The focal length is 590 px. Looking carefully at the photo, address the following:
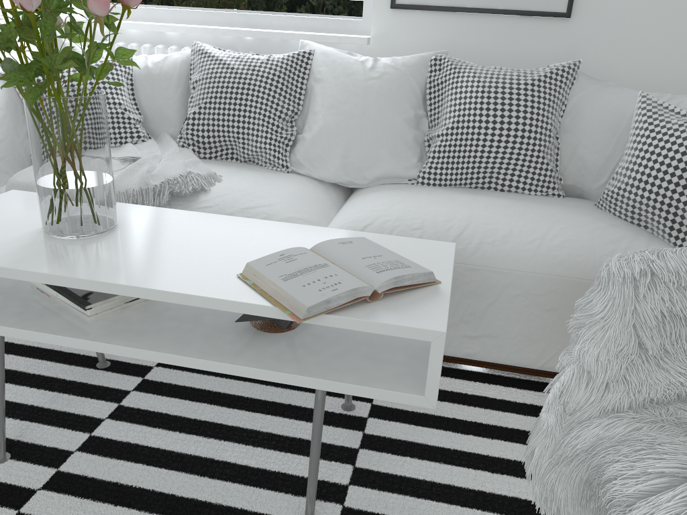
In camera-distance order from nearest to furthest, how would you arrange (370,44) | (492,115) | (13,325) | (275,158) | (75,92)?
(13,325) < (75,92) < (492,115) < (275,158) < (370,44)

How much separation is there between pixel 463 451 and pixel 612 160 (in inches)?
44.4

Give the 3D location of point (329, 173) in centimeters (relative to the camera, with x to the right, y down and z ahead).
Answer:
(-5, -30, 215)

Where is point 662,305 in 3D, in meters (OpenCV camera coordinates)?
(0.50, 0.07, 0.93)

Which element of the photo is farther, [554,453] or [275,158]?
[275,158]

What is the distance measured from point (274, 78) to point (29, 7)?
129 cm

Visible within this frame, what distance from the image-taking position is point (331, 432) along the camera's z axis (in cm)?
154

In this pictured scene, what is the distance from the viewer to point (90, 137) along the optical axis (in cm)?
126

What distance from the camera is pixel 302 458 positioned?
145 centimetres

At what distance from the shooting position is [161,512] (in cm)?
127

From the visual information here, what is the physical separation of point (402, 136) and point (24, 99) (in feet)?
4.10

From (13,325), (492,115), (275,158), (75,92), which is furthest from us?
(275,158)

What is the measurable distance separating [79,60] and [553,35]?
1872 millimetres

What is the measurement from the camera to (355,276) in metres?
1.15

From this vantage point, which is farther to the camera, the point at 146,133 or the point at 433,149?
the point at 146,133

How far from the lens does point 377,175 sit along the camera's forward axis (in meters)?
2.13

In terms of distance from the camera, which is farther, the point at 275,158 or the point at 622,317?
the point at 275,158

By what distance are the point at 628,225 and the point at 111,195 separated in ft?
4.87

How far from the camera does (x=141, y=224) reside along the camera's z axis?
4.69 ft

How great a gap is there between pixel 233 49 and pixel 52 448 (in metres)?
1.84

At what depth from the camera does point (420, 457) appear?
147 cm

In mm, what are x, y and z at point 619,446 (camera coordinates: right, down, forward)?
(396, 271, 853)

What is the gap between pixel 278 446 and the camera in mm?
1483
